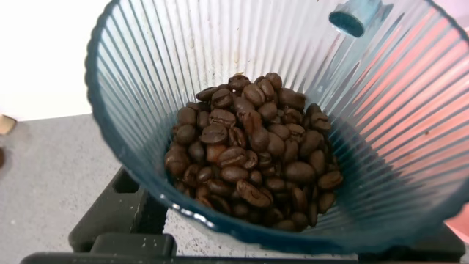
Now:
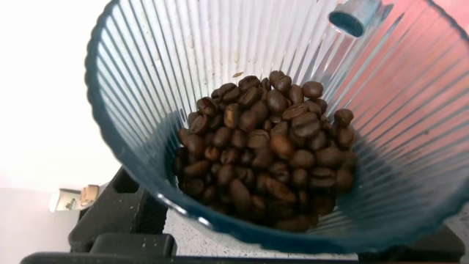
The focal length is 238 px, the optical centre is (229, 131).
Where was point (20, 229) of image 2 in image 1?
out of view
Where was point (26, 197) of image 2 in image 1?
out of view
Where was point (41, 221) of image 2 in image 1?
out of view
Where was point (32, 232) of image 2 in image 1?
out of view
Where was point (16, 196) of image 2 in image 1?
out of view
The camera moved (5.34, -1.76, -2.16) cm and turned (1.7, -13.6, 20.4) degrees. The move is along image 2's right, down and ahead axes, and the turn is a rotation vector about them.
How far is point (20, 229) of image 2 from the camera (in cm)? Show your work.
In image 1: out of view, so can't triangulate
Depth: about 90.5 cm
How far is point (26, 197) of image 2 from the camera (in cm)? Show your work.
In image 1: out of view, so can't triangulate
Depth: about 94.2 cm
